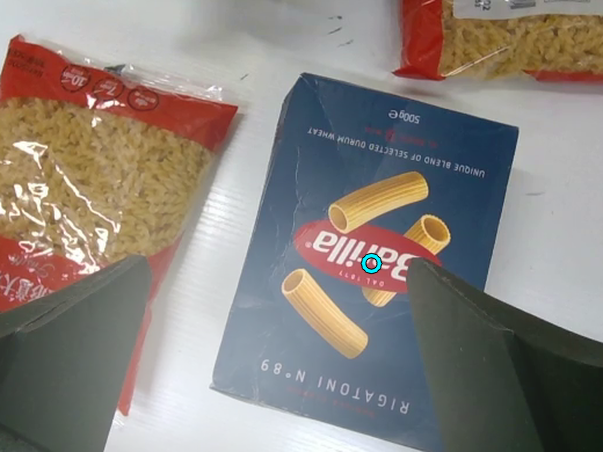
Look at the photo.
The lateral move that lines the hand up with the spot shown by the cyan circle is 5 cm to the right.
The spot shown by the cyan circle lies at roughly 27 cm from the camera.
